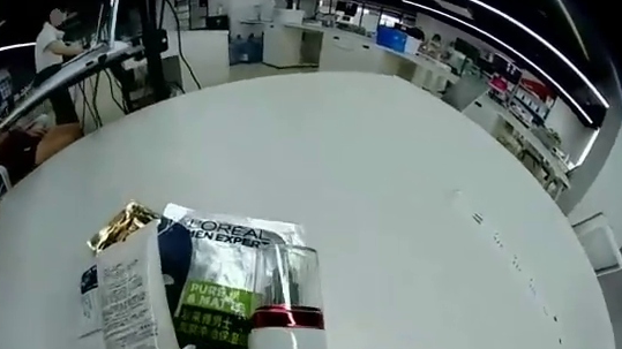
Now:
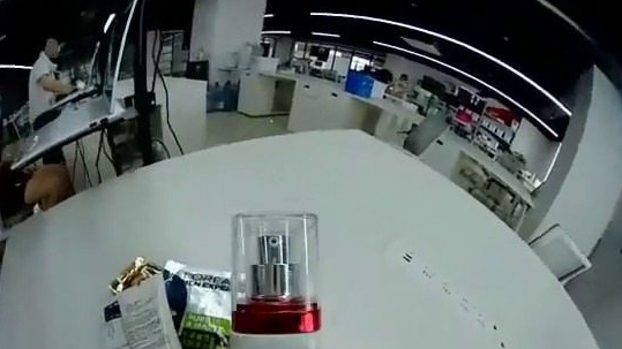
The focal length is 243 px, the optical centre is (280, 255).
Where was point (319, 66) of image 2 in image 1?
[346, 21]
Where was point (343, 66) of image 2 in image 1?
[371, 23]
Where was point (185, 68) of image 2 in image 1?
[204, 24]
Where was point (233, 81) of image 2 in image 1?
[256, 33]
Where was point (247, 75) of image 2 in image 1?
[271, 27]
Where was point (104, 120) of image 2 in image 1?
[103, 57]
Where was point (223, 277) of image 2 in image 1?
[247, 226]
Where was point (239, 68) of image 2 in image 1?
[262, 21]
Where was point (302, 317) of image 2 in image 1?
moved
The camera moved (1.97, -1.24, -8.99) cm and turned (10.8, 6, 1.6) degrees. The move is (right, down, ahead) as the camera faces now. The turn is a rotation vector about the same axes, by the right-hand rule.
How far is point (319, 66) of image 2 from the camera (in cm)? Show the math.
Match in image 1: (346, 21)
Lens distortion: too large to triangulate
Depth by eye ≈ 410.1 cm
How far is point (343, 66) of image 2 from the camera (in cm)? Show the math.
Match in image 1: (371, 23)
Lens distortion: too large to triangulate
Depth by eye ≈ 409.5 cm
